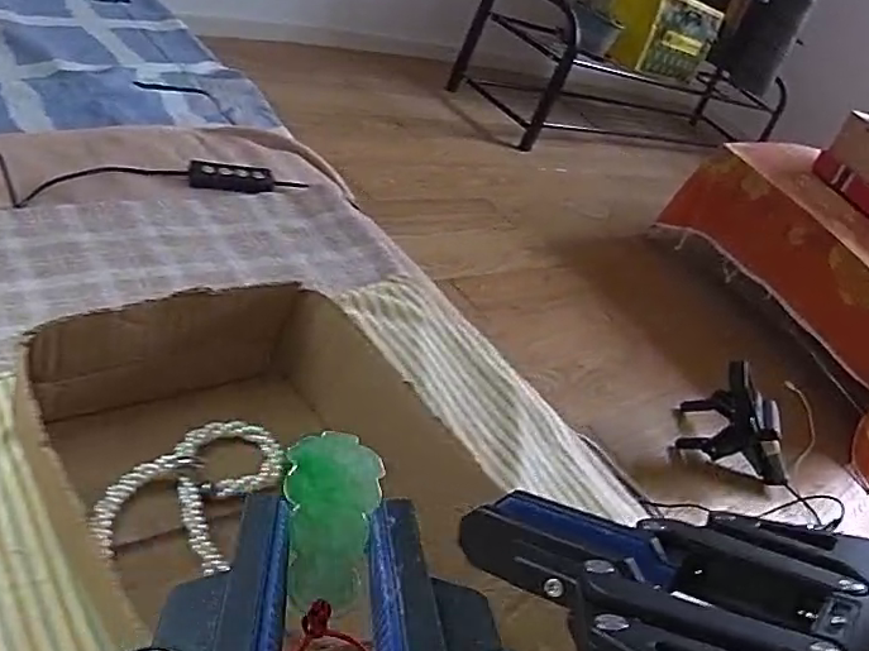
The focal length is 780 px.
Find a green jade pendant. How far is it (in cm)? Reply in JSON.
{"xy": [334, 506], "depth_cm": 11.9}
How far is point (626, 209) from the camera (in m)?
1.799
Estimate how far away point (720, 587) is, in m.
0.188
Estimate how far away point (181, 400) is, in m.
0.406
